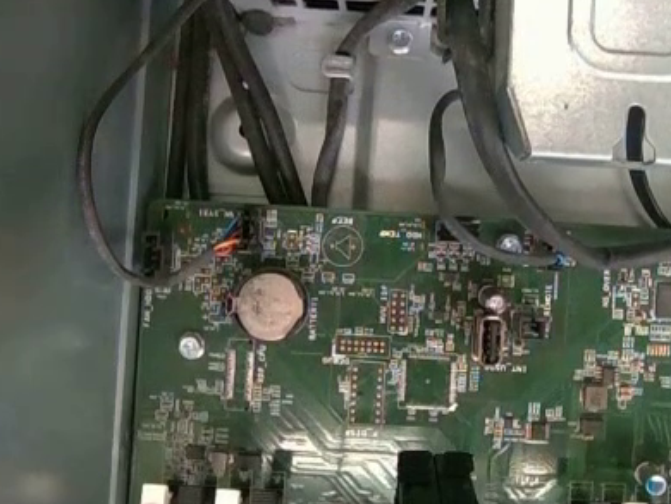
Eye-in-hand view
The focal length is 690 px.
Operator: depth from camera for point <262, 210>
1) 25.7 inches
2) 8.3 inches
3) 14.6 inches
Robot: 2
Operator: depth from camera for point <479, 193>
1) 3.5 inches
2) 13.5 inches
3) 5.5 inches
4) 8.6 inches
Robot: 4
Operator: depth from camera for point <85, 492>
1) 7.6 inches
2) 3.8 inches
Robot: 1
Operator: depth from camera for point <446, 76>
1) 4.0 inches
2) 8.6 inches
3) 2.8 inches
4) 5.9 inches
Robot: 2
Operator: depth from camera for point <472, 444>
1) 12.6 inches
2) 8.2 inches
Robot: 2
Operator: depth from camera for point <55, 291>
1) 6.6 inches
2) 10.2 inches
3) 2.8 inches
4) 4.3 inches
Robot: 1
